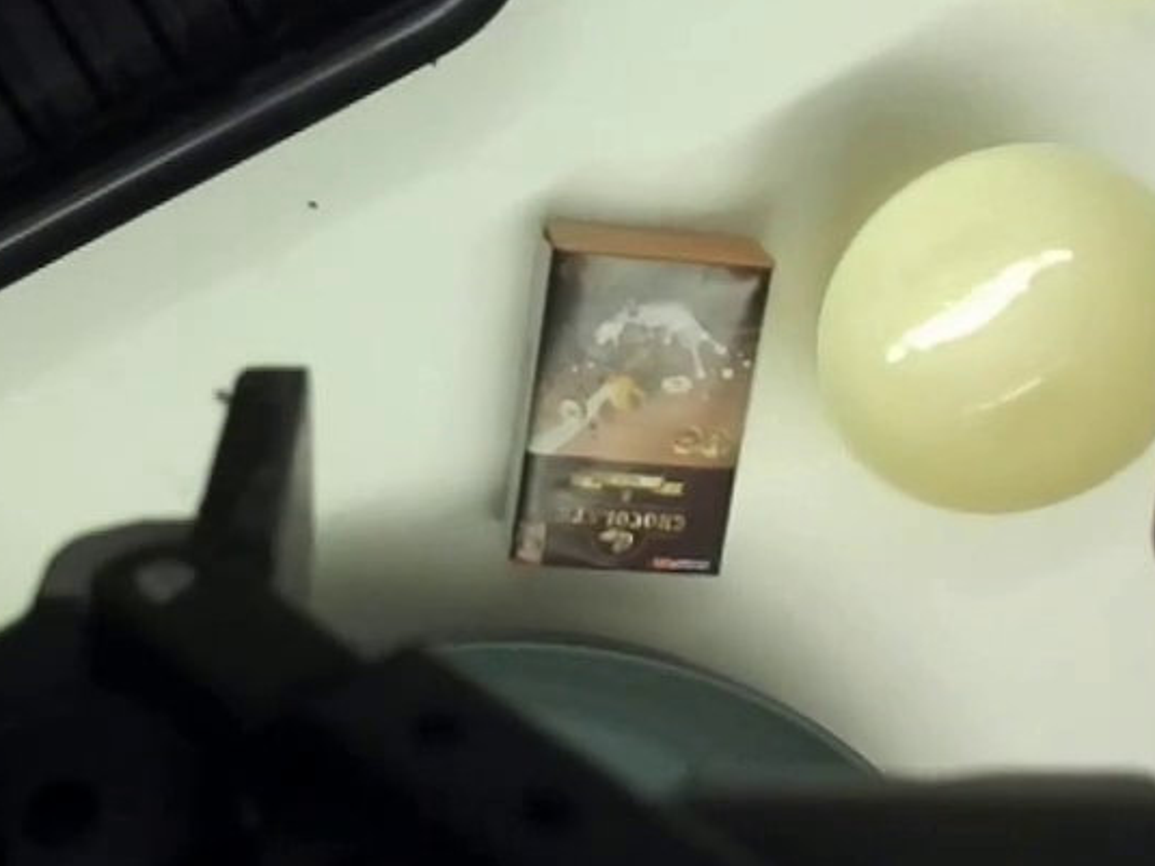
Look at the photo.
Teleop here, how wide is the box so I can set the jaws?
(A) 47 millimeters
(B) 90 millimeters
A
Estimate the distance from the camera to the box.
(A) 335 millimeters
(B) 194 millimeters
A
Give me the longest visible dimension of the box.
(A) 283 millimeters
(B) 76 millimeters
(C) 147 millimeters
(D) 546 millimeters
B
